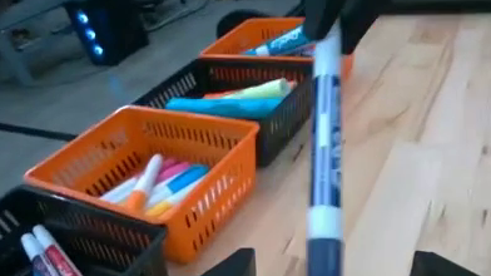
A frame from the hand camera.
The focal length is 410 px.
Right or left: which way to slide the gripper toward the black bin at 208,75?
Left
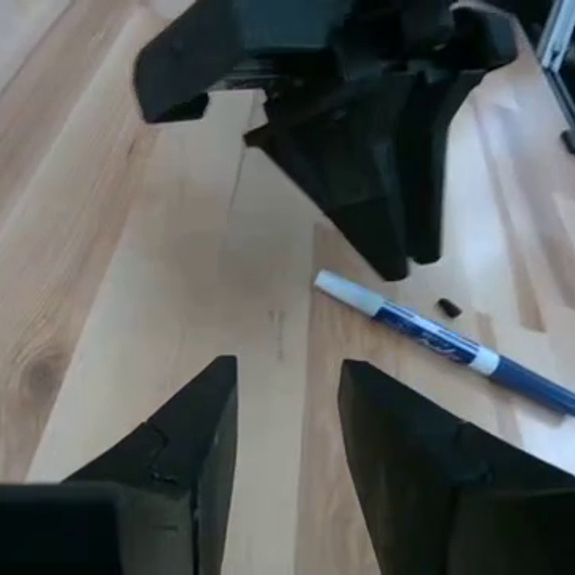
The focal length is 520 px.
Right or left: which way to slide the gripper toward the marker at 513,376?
Right
